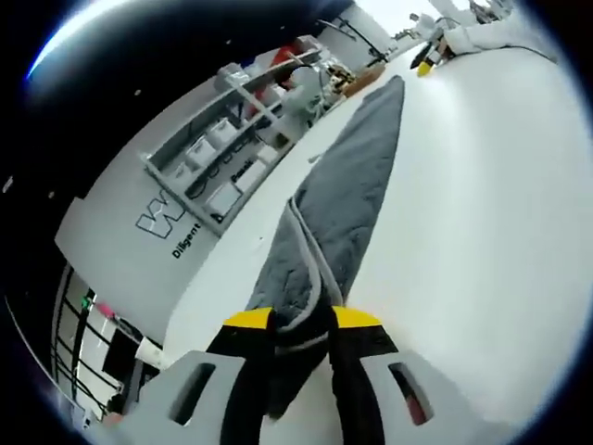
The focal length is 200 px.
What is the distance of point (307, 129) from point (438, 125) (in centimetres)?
149.3

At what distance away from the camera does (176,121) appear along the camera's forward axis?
7.294ft

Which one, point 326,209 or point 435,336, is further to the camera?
point 326,209

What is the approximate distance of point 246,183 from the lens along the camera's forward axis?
230.0 centimetres

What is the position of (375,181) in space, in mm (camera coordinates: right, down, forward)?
(81, -43, 196)

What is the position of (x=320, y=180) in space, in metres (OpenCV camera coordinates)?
(0.031, -0.064, 0.299)

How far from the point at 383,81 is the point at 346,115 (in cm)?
30.5

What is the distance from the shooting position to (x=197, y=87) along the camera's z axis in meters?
2.411

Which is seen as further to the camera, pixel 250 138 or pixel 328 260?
pixel 250 138

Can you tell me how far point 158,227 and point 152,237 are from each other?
160 mm

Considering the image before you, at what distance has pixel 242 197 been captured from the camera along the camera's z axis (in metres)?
2.115

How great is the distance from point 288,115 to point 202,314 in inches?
60.98

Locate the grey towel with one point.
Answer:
(347, 204)

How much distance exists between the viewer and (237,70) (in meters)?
2.172

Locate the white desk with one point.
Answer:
[482, 232]

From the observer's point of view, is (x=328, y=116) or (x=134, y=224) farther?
(x=134, y=224)

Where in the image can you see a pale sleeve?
(491, 35)

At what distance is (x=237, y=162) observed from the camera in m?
2.684

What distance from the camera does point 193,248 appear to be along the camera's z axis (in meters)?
2.249

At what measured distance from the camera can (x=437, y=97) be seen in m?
0.202
